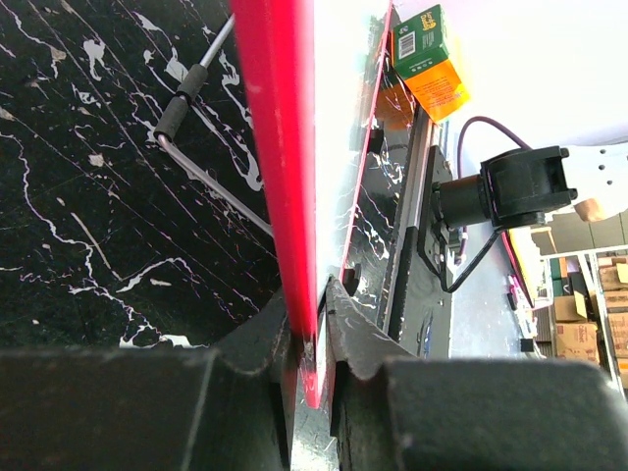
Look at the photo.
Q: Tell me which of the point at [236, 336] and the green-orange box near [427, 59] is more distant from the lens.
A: The green-orange box near [427, 59]
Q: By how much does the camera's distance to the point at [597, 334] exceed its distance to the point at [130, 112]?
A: About 303.3 centimeters
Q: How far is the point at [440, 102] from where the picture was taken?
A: About 55.2 centimeters
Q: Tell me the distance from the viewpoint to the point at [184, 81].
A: About 22.3 centimeters
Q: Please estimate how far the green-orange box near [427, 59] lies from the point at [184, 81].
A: About 36.5 centimeters
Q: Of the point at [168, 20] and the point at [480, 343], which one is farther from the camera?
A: The point at [480, 343]
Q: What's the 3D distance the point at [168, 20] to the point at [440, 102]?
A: About 43.0 centimeters
